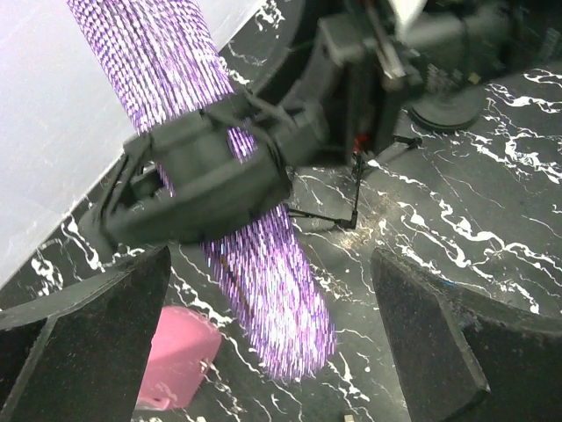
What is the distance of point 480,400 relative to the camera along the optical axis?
0.072 meters

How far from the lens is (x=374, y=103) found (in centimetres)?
17.1

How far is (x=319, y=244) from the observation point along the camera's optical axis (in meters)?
0.491

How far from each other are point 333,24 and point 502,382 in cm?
13.6

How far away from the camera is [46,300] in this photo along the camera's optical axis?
8.8 centimetres

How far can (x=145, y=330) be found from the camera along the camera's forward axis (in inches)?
4.82

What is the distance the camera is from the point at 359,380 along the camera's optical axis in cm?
43.0

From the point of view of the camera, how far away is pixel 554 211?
0.455 meters

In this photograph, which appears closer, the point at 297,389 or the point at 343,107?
the point at 343,107

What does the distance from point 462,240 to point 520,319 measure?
438mm

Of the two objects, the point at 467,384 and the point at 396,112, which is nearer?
the point at 467,384

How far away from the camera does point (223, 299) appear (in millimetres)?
487

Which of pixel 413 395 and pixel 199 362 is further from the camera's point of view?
pixel 199 362

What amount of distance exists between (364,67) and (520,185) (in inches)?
17.61

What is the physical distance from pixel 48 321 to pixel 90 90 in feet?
1.653

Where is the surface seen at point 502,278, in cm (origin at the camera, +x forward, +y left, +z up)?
(44.1, -29.6, -8.3)

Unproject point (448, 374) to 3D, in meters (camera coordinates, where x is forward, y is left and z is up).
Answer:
(0.083, -0.043, -0.039)

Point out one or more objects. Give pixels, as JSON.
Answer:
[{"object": "black clip", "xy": [201, 176]}]
